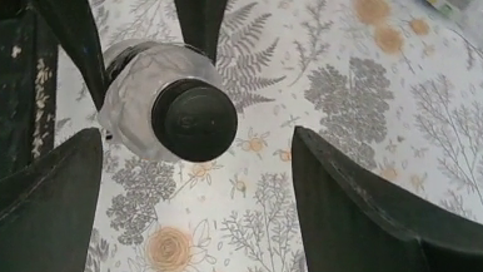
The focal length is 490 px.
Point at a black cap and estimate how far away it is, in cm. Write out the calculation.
Location: (194, 117)
Opposite edges: (155, 101), (232, 139)
Size in the image = sqrt((232 - 155)^2 + (139 - 101)^2) = 86 px
Real size ≈ 3.3 cm
Depth = focal length * real size / size in the image = 490 * 3.3 / 86 = 18.8 cm
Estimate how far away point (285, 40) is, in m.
0.52
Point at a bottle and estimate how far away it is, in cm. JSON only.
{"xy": [167, 108], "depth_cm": 18.1}
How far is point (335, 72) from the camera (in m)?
0.51
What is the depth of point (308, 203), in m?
0.12
